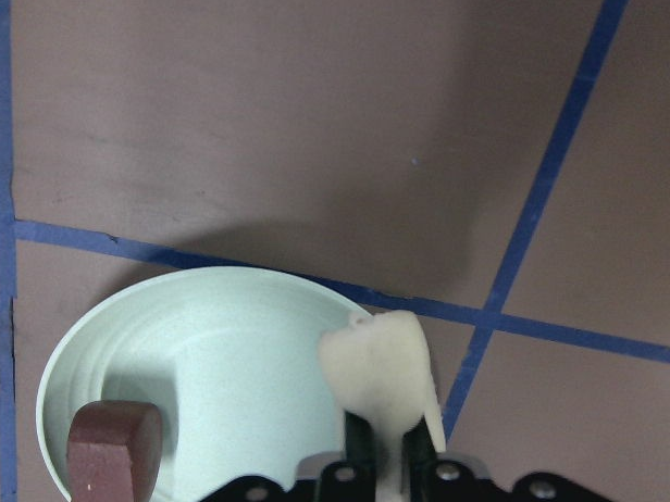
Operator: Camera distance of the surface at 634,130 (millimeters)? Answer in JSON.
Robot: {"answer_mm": 223}
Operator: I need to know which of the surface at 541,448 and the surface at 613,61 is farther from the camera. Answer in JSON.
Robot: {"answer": "surface at 541,448"}
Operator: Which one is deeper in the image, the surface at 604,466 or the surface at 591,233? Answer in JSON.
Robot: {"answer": "surface at 604,466"}
